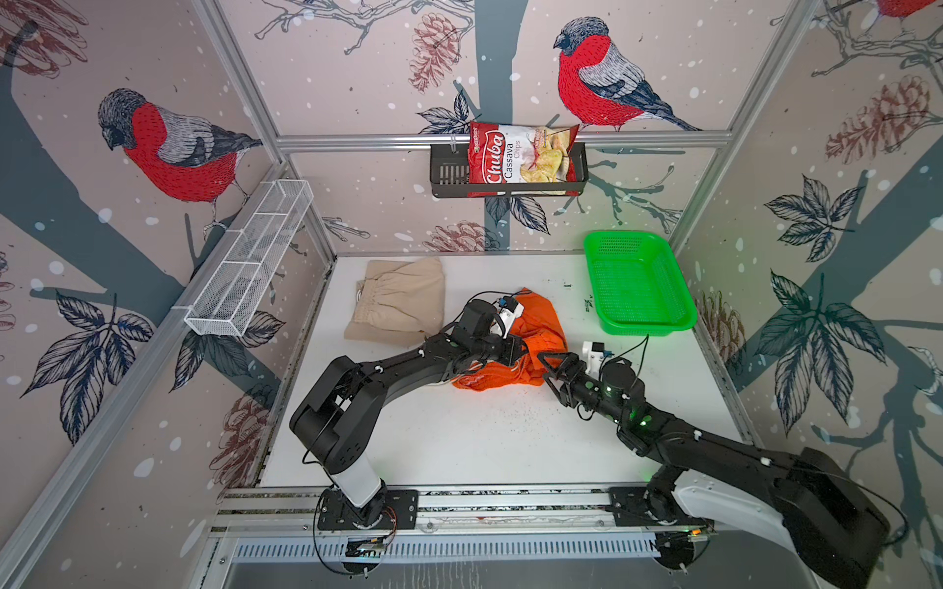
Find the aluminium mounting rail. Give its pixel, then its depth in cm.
(440, 509), 76.2 cm
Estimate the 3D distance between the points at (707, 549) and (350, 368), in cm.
77.5
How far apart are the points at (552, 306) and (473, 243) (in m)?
0.362
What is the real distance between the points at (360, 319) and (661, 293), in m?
0.904
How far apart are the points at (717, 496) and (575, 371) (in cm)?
28.9
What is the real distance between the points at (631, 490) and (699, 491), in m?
0.194
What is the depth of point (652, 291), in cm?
113.0
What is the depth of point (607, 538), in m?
0.717
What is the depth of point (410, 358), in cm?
56.1
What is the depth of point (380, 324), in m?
1.028
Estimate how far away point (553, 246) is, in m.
1.251
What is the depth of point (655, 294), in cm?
112.1
